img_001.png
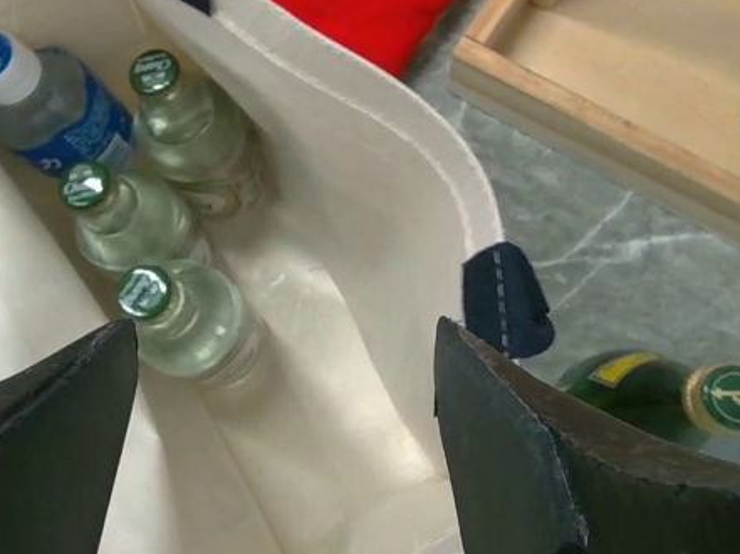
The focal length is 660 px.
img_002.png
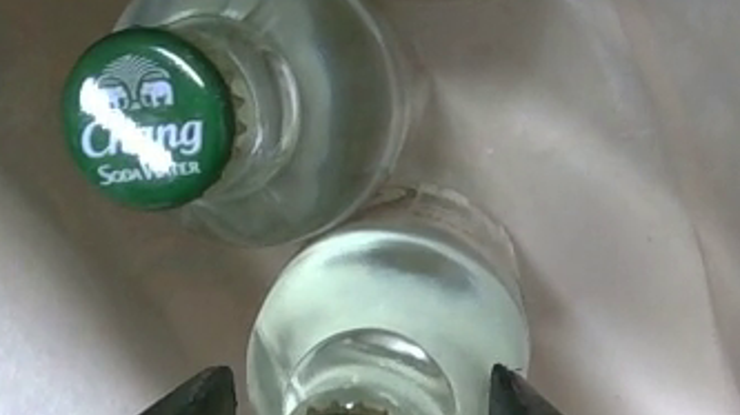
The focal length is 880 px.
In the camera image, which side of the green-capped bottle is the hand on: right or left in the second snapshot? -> Right.
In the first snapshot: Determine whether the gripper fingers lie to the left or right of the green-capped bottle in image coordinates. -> Left.
